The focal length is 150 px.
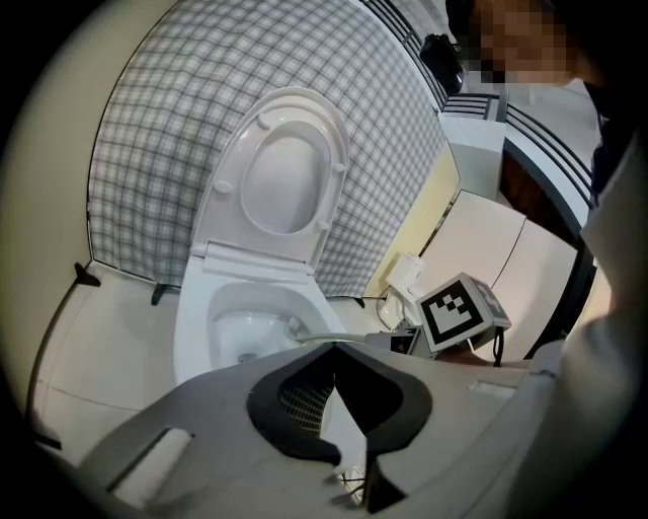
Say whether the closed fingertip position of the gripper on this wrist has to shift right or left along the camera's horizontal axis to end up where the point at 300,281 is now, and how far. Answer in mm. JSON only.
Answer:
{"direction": "left", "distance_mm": 86}

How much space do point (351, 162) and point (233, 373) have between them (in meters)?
0.856

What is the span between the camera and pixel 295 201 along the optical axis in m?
0.453

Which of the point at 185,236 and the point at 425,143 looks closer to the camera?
the point at 185,236

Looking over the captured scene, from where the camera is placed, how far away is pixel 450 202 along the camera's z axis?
1.521 m

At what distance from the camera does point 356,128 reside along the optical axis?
1.943ft

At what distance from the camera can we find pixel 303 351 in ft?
0.285

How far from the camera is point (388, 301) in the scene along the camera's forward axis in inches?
55.35

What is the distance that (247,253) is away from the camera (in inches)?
15.38

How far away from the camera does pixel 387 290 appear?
1.489m

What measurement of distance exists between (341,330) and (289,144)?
52.9 cm

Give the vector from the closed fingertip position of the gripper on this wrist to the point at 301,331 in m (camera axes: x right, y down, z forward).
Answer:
(-0.083, 0.156, 0.322)

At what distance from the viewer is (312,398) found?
0.071 meters

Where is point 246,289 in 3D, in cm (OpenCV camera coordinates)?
(-20.3, 7.0, 36.1)

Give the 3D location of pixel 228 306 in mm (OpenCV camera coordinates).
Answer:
(-247, 113, 341)

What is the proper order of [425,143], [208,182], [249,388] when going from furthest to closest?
[425,143], [208,182], [249,388]

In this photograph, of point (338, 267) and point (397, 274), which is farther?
point (397, 274)

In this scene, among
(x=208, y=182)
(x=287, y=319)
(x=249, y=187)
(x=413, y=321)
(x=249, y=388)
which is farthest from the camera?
(x=413, y=321)

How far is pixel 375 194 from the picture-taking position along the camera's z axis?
0.876 meters

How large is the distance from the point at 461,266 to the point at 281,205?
77.81 inches

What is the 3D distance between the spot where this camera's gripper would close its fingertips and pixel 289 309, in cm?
35.9

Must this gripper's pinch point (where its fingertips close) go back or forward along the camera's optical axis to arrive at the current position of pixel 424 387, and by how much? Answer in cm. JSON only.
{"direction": "back", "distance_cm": 6.7}

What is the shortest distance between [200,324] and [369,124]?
992 mm

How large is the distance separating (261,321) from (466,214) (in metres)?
2.260

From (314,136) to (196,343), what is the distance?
0.548 meters

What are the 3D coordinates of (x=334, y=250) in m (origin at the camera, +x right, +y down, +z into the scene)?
(0.053, -0.070, 0.954)

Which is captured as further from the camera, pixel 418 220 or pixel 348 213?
pixel 418 220
